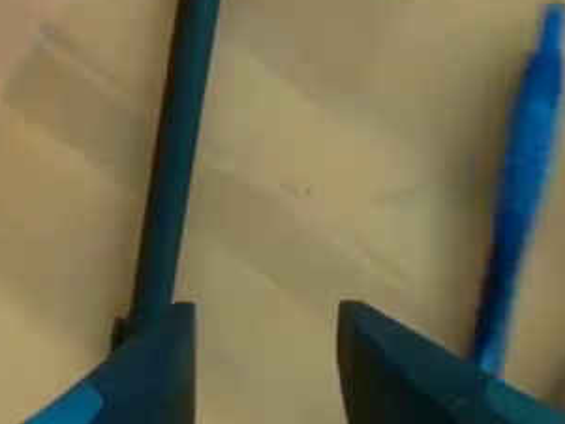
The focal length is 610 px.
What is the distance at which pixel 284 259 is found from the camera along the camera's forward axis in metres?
0.165

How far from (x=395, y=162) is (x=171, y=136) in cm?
6.0

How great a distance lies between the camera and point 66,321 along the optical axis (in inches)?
6.17

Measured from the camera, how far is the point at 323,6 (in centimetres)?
15.9

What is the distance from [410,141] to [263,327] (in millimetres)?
63

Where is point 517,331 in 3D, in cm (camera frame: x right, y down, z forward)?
(6.5, 3.4, 17.9)

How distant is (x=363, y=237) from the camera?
6.62 inches

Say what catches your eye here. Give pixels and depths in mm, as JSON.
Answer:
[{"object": "black pen", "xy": [177, 147], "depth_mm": 151}, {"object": "blue pen", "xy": [524, 182], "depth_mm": 172}]

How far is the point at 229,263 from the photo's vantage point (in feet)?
0.533

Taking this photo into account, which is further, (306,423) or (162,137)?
(306,423)

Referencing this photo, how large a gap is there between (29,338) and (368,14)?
0.404ft

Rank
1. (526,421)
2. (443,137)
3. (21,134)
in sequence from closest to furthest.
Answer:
1. (526,421)
2. (21,134)
3. (443,137)

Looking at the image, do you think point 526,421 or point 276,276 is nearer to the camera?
point 526,421

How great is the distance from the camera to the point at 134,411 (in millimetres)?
65

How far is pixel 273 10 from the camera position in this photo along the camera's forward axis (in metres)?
0.157

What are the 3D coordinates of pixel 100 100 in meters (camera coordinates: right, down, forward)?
(-0.047, -0.028, 0.152)

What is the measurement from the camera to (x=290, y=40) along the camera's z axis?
159 mm

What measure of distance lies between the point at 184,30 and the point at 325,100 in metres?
0.041
